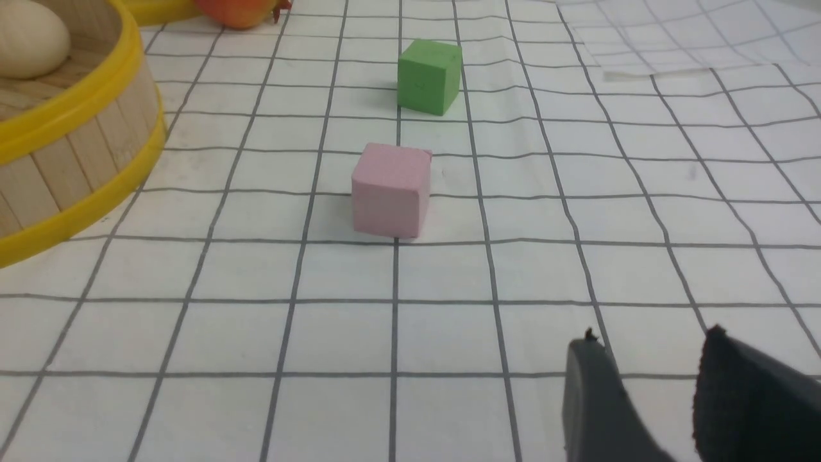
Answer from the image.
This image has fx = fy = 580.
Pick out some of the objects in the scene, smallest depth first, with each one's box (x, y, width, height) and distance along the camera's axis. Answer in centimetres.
yellow wooden basket: [0, 0, 165, 268], 28.2 cm
pink cube: [352, 143, 80, 96], 28.5 cm
white egg: [0, 0, 71, 79], 36.4 cm
green cube: [398, 40, 64, 76], 37.5 cm

